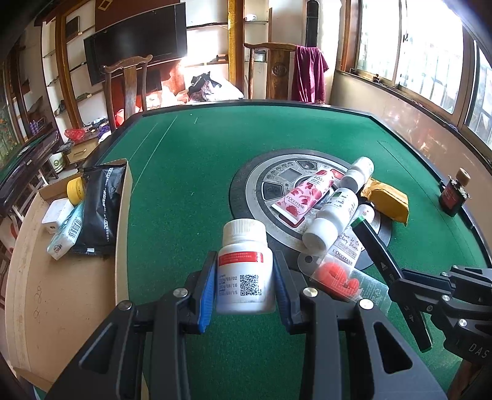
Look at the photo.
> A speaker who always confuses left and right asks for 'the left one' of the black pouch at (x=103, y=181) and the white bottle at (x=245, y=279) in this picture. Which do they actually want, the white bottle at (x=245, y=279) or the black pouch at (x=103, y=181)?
The white bottle.
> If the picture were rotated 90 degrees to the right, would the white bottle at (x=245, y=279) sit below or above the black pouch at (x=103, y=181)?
Below.
